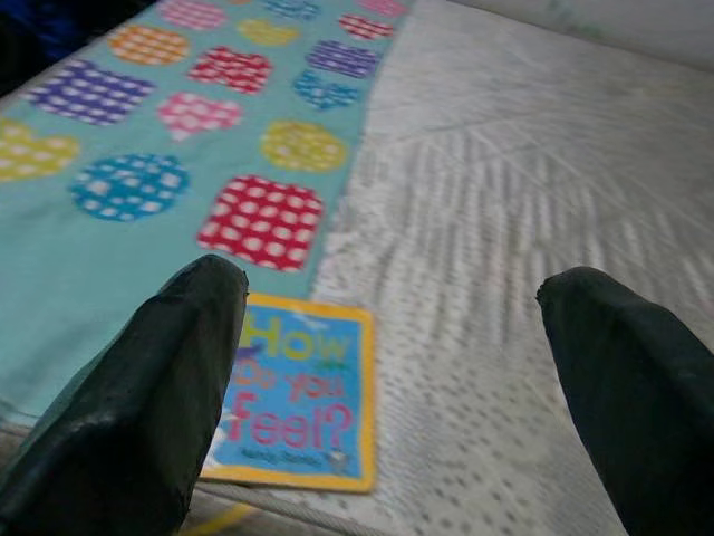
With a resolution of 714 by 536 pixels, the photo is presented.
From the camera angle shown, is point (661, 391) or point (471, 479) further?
point (471, 479)

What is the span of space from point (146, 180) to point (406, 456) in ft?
1.453

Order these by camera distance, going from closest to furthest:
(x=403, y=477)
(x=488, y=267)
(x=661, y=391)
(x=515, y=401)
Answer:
(x=661, y=391)
(x=403, y=477)
(x=515, y=401)
(x=488, y=267)

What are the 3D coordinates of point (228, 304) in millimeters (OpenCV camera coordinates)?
(-26, 8, 91)

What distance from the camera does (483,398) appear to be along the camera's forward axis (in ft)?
1.497

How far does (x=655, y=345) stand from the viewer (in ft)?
0.223

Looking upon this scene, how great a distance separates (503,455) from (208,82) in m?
0.688

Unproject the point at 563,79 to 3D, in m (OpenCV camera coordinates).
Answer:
(0.461, -0.419, 1.025)

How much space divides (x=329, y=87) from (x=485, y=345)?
540 millimetres

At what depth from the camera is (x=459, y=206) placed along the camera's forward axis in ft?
2.134

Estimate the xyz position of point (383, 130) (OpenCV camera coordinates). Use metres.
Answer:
(0.040, -0.223, 0.749)

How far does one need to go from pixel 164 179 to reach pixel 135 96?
0.200 metres

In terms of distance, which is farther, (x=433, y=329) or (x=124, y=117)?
(x=124, y=117)

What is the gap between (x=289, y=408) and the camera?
0.411 metres

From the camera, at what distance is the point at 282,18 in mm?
950

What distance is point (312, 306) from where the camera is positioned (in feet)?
1.600

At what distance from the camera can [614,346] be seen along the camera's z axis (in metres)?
0.076

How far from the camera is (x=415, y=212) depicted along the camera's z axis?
2.052ft

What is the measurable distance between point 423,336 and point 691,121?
919 mm

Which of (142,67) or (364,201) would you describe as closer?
(364,201)

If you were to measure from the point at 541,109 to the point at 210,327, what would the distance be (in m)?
0.966

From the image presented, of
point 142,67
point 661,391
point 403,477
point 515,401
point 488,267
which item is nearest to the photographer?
point 661,391

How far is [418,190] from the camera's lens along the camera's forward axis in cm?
65.9
